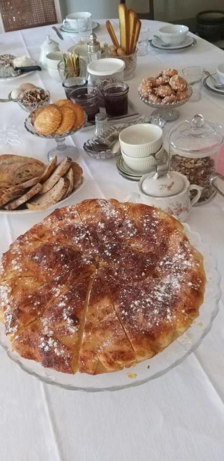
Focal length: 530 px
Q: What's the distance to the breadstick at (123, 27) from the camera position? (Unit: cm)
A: About 156.9 cm from the camera.
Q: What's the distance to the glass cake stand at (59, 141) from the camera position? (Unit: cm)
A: About 128.8 cm from the camera.
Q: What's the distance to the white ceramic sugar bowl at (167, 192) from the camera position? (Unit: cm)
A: About 100.1 cm from the camera.
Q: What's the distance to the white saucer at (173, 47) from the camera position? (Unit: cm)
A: About 176.9 cm from the camera.
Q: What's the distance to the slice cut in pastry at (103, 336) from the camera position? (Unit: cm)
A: About 80.8 cm from the camera.
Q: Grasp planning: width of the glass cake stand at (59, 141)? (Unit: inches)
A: About 6.1 in.
